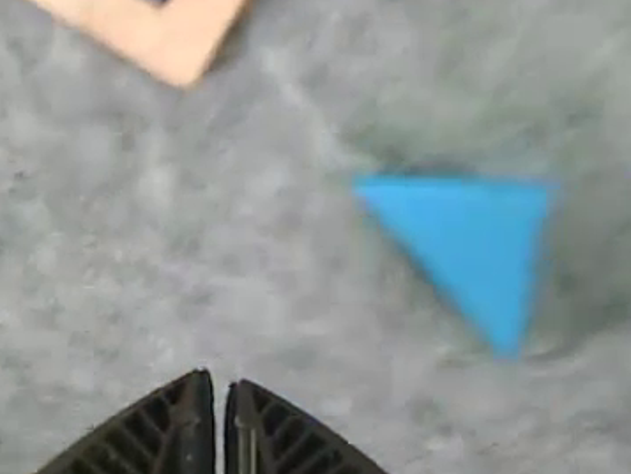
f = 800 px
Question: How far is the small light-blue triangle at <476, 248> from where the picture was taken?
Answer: 5.9 in

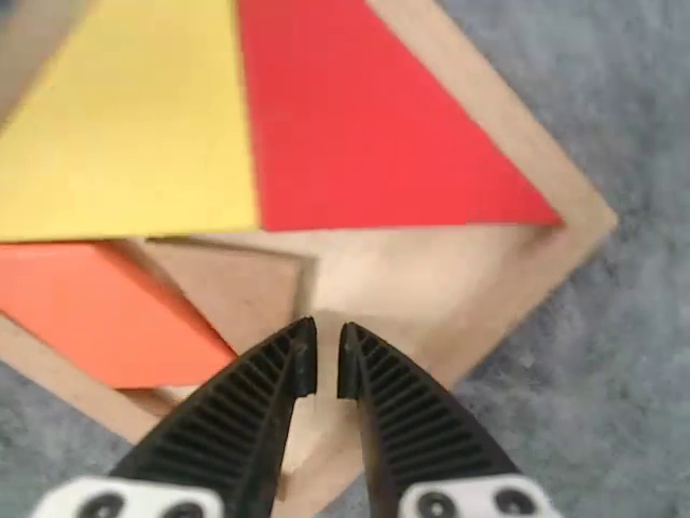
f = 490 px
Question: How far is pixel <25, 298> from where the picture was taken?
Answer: 4.5 in

